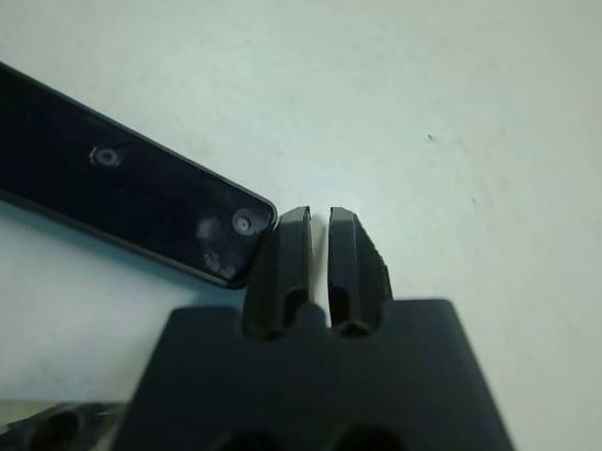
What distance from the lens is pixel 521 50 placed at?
20.1 cm

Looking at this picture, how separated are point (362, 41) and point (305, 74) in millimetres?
38

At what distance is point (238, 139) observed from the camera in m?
0.113

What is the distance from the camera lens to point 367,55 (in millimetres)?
145

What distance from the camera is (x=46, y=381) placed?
8.1 centimetres

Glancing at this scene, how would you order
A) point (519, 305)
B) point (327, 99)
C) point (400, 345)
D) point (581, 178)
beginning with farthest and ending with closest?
point (581, 178), point (519, 305), point (327, 99), point (400, 345)

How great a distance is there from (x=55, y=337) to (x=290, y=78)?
0.365 ft

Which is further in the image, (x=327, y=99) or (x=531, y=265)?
(x=531, y=265)

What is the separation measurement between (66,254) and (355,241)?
0.076 meters

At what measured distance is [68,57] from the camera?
0.098 meters

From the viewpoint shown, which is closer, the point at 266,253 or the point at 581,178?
the point at 266,253

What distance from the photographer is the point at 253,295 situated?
7.6cm

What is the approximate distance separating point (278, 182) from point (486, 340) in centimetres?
11.6

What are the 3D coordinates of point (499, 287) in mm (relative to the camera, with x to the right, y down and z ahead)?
(95, 30, 150)

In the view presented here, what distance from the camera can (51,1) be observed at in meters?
0.098

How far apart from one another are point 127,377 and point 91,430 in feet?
0.044

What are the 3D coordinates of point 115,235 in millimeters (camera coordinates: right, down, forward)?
(-48, 3, 87)

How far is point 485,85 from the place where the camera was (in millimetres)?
177

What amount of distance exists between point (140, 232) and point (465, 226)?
134 mm

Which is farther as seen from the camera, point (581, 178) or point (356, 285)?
point (581, 178)

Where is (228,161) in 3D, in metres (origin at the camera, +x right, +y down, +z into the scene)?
(-0.024, -0.021, 0.110)

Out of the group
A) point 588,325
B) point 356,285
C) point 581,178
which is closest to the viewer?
point 356,285

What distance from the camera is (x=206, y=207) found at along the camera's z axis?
0.097m
